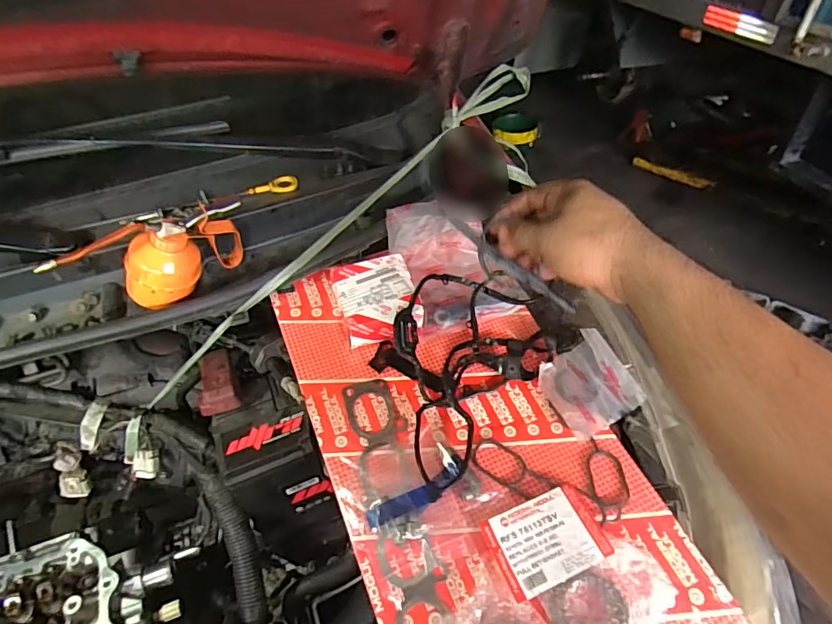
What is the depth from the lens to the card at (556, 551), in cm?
43.9
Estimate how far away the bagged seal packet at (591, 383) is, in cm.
53.1
